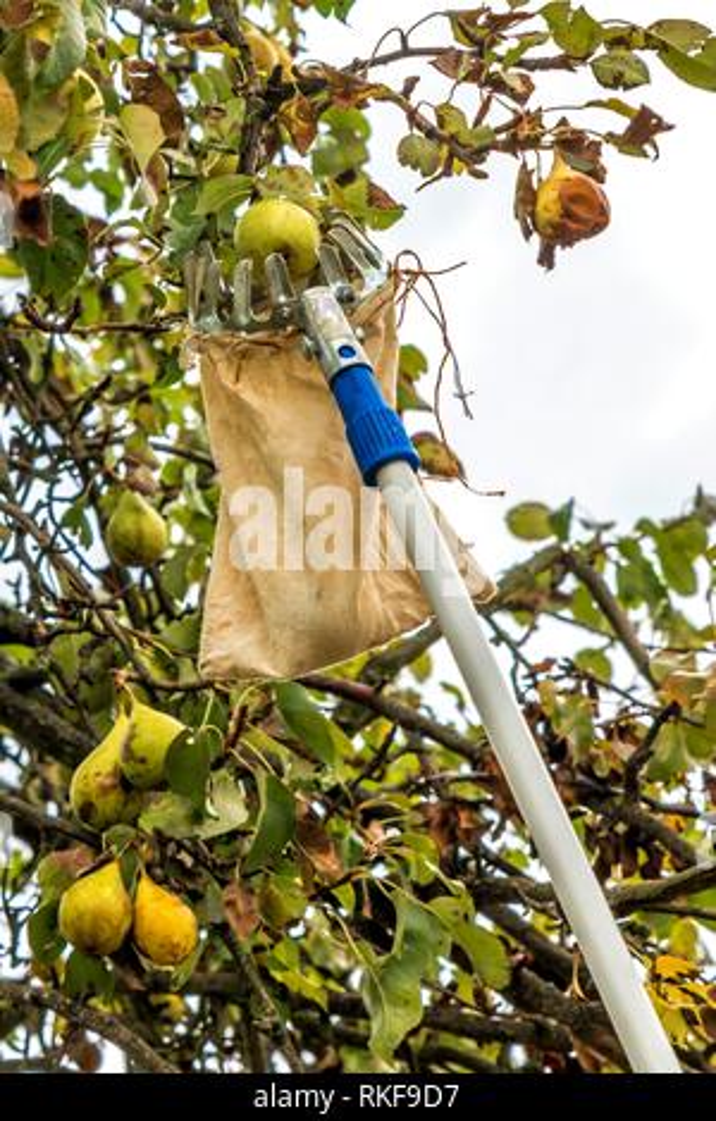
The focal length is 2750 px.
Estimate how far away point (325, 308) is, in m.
1.909
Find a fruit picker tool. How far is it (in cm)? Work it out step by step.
Pixel: (437, 580)
Opposite edges: (280, 258), (667, 1067)
Size in pixels = sqrt((667 - 280)^2 + (1067 - 258)^2) = 897 px
Physical size: about 58.0 cm
Depth = focal length * physical size / size in pixels = 2750 * 58.0 / 897 = 177.8 cm
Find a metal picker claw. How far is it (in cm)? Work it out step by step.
Pixel: (278, 287)
Opposite edges: (189, 306), (383, 258)
Size in pixels = sqrt((383 - 189)^2 + (306 - 258)^2) = 200 px
Physical size: about 14.4 cm
Depth = focal length * physical size / size in pixels = 2750 * 14.4 / 200 = 198.0 cm
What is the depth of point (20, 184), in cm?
197.6
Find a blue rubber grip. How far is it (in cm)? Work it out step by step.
Pixel: (371, 423)
Opposite edges: (347, 368), (390, 461)
Size in pixels = sqrt((390 - 347)^2 + (461 - 368)^2) = 102 px
Physical size: about 6.8 cm
Depth = focal length * physical size / size in pixels = 2750 * 6.8 / 102 = 183.3 cm
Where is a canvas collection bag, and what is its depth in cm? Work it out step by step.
Pixel: (294, 473)
Opposite edges: (280, 335), (313, 669)
Size in pixels = sqrt((313 - 280)^2 + (669 - 335)^2) = 336 px
Physical size: about 24.1 cm
Depth = focal length * physical size / size in pixels = 2750 * 24.1 / 336 = 197.2 cm
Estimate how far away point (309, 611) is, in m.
1.941
